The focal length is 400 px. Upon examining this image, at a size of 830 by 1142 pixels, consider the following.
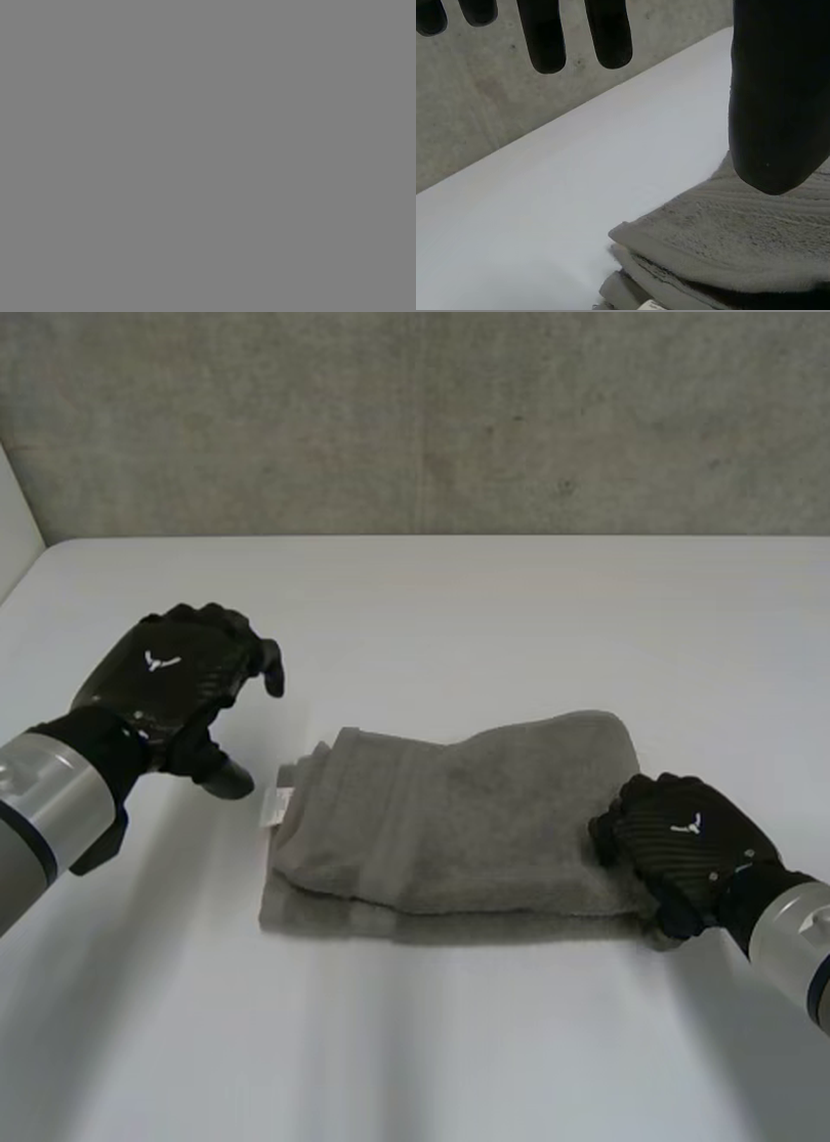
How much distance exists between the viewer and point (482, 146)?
2.244 ft

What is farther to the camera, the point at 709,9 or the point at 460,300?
the point at 709,9

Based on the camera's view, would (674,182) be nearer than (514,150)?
Yes

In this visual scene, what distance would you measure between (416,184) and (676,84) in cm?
47.7

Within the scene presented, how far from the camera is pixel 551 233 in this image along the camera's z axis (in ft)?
1.32

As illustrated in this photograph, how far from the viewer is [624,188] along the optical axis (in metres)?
0.45

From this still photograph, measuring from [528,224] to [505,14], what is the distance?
413 millimetres

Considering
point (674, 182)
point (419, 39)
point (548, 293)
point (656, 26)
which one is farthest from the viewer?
point (656, 26)

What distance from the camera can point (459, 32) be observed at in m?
0.63

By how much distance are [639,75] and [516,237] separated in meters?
0.53

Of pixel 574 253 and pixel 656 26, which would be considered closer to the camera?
pixel 574 253

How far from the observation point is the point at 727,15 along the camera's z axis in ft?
3.30

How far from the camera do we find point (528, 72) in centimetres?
71.5

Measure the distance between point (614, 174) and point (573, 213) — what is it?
0.264ft

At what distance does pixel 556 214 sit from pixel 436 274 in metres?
0.13

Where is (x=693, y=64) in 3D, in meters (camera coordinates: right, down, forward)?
(0.141, -0.183, 0.817)

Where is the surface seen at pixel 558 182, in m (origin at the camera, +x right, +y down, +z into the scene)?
(-0.082, 0.034, 0.501)

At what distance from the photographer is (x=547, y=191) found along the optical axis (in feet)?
1.60

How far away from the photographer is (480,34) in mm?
653

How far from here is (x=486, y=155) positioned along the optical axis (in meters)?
0.69

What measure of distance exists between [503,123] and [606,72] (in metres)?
0.24

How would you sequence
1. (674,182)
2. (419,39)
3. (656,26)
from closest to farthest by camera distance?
(674,182) → (419,39) → (656,26)

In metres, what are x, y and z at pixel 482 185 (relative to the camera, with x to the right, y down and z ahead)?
(-0.204, 0.044, 0.573)
